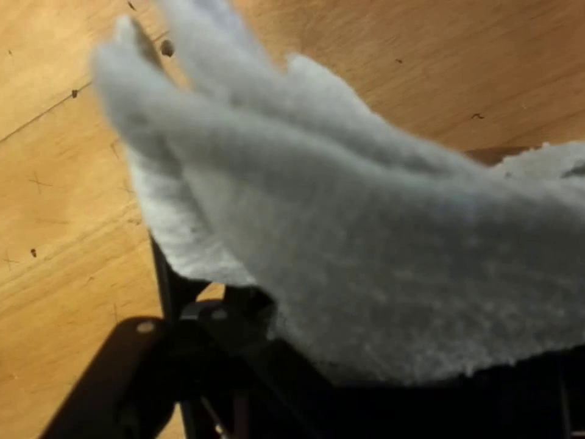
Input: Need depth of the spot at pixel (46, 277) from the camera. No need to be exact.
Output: 12 inches
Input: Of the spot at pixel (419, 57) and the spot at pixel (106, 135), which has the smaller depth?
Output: The spot at pixel (419, 57)
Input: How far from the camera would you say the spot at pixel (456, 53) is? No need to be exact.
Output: 9 inches
